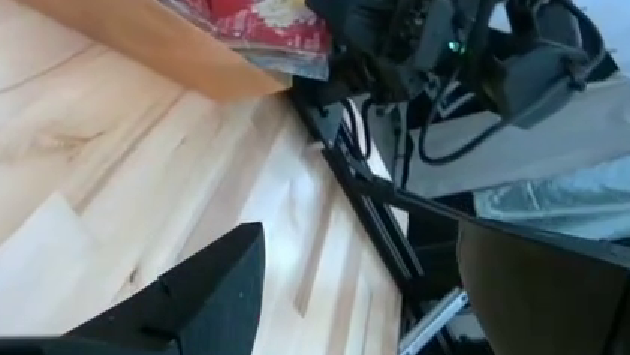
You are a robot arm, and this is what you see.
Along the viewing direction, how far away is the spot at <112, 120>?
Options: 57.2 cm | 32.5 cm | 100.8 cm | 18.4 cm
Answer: 32.5 cm
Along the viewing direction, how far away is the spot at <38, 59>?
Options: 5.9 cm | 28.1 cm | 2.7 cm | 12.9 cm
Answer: 28.1 cm
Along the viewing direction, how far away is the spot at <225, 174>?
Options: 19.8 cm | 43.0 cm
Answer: 43.0 cm
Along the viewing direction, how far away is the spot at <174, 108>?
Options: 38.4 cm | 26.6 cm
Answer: 38.4 cm
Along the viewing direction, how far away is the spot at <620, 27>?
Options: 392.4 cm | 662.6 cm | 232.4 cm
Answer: 392.4 cm
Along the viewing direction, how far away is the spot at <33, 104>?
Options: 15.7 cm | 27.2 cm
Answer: 27.2 cm
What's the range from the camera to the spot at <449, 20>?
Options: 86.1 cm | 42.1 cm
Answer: 42.1 cm
